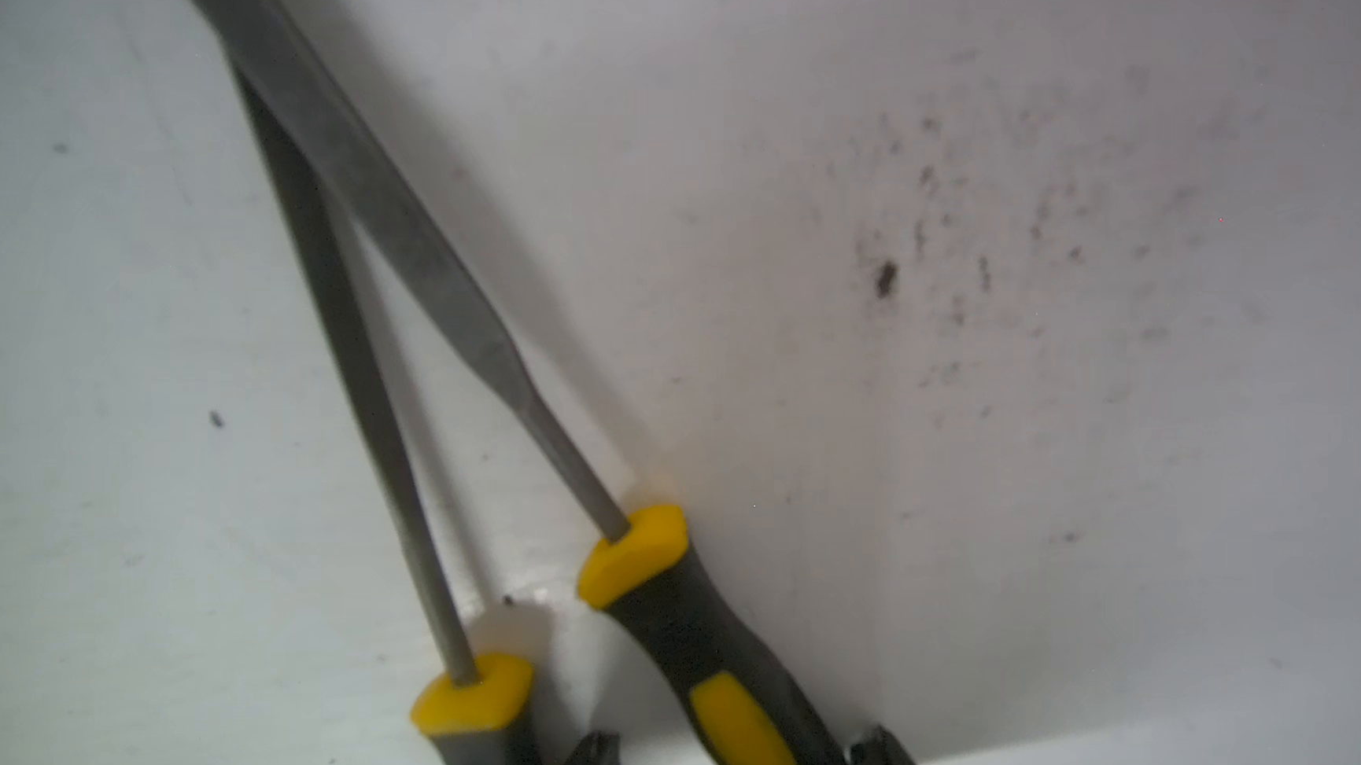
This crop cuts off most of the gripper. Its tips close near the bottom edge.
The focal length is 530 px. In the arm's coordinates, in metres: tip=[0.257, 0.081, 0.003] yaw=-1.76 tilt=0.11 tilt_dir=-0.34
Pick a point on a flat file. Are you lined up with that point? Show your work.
Flat file: pixel (720, 684)
Where the gripper would land: (727, 760)
Gap right in the image ≈ -0.001 m
Gap up in the image ≈ 0.023 m
Image right, in the arm's axes = (cos(yaw), sin(yaw)) = (cos(-1.76), sin(-1.76)) = (-0.188, -0.982)
Image up, in the arm's axes = (-sin(yaw), cos(yaw)) = (0.982, -0.188)
Move = gap right × image right + gap up × image up = -0.001 × (-0.188, -0.982) + 0.023 × (0.982, -0.188) = (0.023, -0.003) m
Goal = tip + move = (0.257, 0.081) + (0.023, -0.003) = (0.280, 0.078) m
Length of the move = √(0.023² + (-0.003)²) = 0.023 m
Lined up (within 0.02 m)? 0.023 ≥ 0.02, so no
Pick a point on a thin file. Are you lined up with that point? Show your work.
Thin file: pixel (475, 725)
Where the gripper would land: (727, 760)
Gap right in the image ≈ -0.038 m
Gap up in the image ≈ 0.018 m
Image right, in the arm's axes = (cos(yaw), sin(yaw)) = (cos(-1.76), sin(-1.76)) = (-0.188, -0.982)
Image up, in the arm's axes = (-sin(yaw), cos(yaw)) = (0.982, -0.188)
Move = gap right × image right + gap up × image up = -0.038 × (-0.188, -0.982) + 0.018 × (0.982, -0.188) = (0.025, 0.034) m
Goal = tip + move = (0.257, 0.081) + (0.025, 0.034) = (0.282, 0.115) m
Length of the move = √(0.025² + 0.034²) = 0.042 m
Lined up (within 0.02 m)? 0.042 ≥ 0.02, so no
